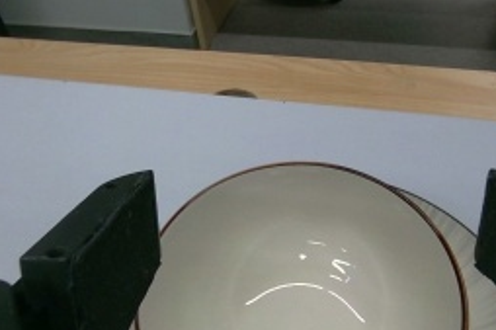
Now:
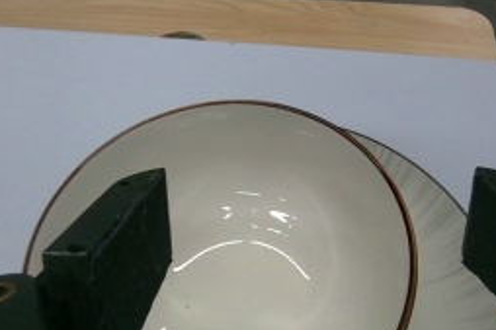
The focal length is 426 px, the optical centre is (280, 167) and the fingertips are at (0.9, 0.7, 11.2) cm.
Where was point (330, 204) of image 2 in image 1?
[385, 254]
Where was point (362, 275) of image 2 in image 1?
[415, 318]
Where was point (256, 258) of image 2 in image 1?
[316, 300]
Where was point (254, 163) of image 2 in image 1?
[315, 216]
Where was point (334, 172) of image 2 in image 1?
[389, 226]
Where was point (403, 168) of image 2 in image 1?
[447, 223]
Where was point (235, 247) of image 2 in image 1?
[296, 289]
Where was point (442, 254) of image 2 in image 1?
[487, 302]
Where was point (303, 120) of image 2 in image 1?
[357, 179]
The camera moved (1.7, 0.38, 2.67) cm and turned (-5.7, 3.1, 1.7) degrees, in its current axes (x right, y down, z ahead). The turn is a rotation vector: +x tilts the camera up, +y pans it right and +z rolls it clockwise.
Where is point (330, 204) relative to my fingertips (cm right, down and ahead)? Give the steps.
In image 1: (385, 254)
Lens distortion: small
Corrected for the turn = (385, 254) rotated by (5.7, -3.1, -1.7) degrees = (361, 207)
Shift in x = 361 - 330 = 31 px
Pixels from centre = 361 - 280 = 81 px
Depth = (focal length * move right - pixels from centre * move ahead) / shift = (426 * 1.7 - 81 * 2.67) / 31 = (724.2 - 216.27) / 31 = 507.93 / 31 = 16.4 cm
Right of the camera = (x - centre x) * depth / focal length = (330 - 280) * 16.4 / 426 = 1.9 cm
Down from the camera = (y - centre y) * depth / focal length = (204 - 167) * 16.4 / 426 = 1.4 cm
Offset = (right, down, depth) - fingertips = (1.9, 1.4, 16.4) - (0.9, 0.7, 11.2) = (1.0, 0.7, 5.2) cm
Is that point where the fingertips would close? no
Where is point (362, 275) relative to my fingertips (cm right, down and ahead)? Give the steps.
In image 1: (415, 318)
Lens distortion: small
Corrected for the turn = (415, 318) rotated by (5.7, -3.1, -1.7) degrees = (390, 266)
Shift in x = 390 - 362 = 28 px
Pixels from centre = 390 - 280 = 110 px
Depth = (focal length * move right - pixels from centre * move ahead) / shift = (426 * 1.7 - 110 * 2.67) / 28 = (724.2 - 293.7) / 28 = 430.5 / 28 = 15.4 cm
Right of the camera = (x - centre x) * depth / focal length = (362 - 280) * 15.4 / 426 = 3.0 cm
Down from the camera = (y - centre y) * depth / focal length = (275 - 167) * 15.4 / 426 = 3.9 cm
Offset = (right, down, depth) - fingertips = (3.0, 3.9, 15.4) - (0.9, 0.7, 11.2) = (2.1, 3.2, 4.2) cm
Is that point where the fingertips would close? no
